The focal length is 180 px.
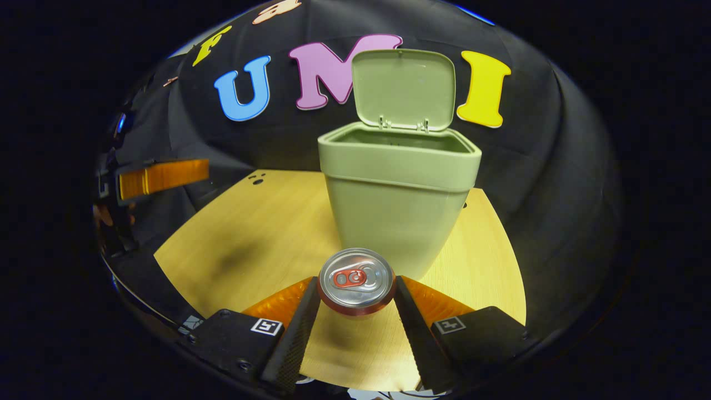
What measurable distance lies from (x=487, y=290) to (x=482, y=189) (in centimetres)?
46.7

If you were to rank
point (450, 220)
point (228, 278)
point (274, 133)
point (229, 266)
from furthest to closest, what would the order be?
point (274, 133)
point (229, 266)
point (228, 278)
point (450, 220)

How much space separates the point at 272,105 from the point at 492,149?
30.46 inches

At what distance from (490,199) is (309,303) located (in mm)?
750

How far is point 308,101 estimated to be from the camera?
1.535ft

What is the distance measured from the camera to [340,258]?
0.122 meters

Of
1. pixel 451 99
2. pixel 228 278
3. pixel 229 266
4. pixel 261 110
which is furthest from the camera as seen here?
pixel 261 110

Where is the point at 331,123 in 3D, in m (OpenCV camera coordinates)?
(-0.078, -0.306, 0.521)

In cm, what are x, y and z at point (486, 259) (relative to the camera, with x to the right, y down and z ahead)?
(30.3, 14.3, 31.3)

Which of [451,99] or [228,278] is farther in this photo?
[228,278]

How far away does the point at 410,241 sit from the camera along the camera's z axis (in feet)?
0.769

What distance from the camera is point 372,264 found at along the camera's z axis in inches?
4.62

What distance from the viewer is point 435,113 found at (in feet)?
0.879

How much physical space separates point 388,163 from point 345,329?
0.952 ft

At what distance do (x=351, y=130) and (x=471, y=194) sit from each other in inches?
20.24

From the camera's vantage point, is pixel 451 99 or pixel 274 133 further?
pixel 274 133

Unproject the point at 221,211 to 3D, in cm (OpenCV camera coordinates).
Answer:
(-51.4, 2.5, 54.0)

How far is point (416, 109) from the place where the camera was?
0.909 ft

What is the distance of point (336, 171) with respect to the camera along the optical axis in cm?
19.8

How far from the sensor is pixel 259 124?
1.853 ft

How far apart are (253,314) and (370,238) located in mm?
202

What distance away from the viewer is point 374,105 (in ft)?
0.974
